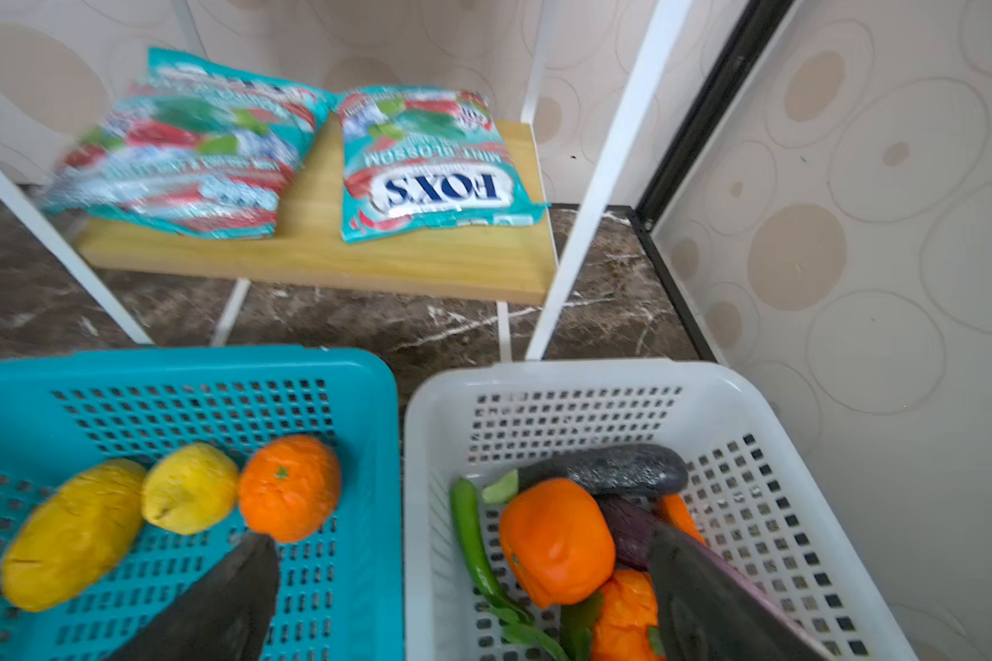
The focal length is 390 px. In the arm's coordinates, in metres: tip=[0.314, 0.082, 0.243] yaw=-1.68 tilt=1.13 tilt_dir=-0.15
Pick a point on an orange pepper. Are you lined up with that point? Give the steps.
Orange pepper: pixel (554, 536)
Where the gripper would land, going straight down: (435, 603)
Gap right in the image ≈ 0.076 m
Gap up in the image ≈ 0.035 m
Image right, in the arm's axes = (cos(yaw), sin(yaw)) = (cos(-1.68), sin(-1.68)) = (-0.109, -0.994)
Image up, in the arm's axes = (-sin(yaw), cos(yaw)) = (0.994, -0.109)
Move = gap right × image right + gap up × image up = 0.076 × (-0.109, -0.994) + 0.035 × (0.994, -0.109) = (0.027, -0.079) m
Target = tip + move = (0.314, 0.082) + (0.027, -0.079) = (0.341, 0.003) m
Length of the move = √(0.027² + (-0.079)²) = 0.083 m
Lined up (within 0.02 m)? 0.083 ≥ 0.02, so no
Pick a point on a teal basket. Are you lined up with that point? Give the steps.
Teal basket: pixel (23, 422)
Where the gripper would land, going straight down: (435, 603)
Gap right in the image ≈ -0.264 m
Gap up in the image ≈ 0.092 m
Image right, in the arm's axes = (cos(yaw), sin(yaw)) = (cos(-1.68), sin(-1.68)) = (-0.109, -0.994)
Image up, in the arm's axes = (-sin(yaw), cos(yaw)) = (0.994, -0.109)
Move = gap right × image right + gap up × image up = -0.264 × (-0.109, -0.994) + 0.092 × (0.994, -0.109) = (0.120, 0.252) m
Target = tip + move = (0.314, 0.082) + (0.120, 0.252) = (0.434, 0.334) m
Length of the move = √(0.120² + 0.252²) = 0.279 m
Lined up (within 0.02 m)? 0.279 ≥ 0.02, so no
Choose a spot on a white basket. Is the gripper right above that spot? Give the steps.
White basket: pixel (504, 415)
Where the gripper would land, going straight down: (435, 603)
Gap right in the image ≈ 0.049 m
Gap up in the image ≈ 0.113 m
Image right, in the arm's axes = (cos(yaw), sin(yaw)) = (cos(-1.68), sin(-1.68)) = (-0.109, -0.994)
Image up, in the arm's axes = (-sin(yaw), cos(yaw)) = (0.994, -0.109)
Move = gap right × image right + gap up × image up = 0.049 × (-0.109, -0.994) + 0.113 × (0.994, -0.109) = (0.107, -0.061) m
Target = tip + move = (0.314, 0.082) + (0.107, -0.061) = (0.421, 0.021) m
Length of the move = √(0.107² + (-0.061)²) = 0.123 m
Lined up (within 0.02 m)? 0.123 ≥ 0.02, so no
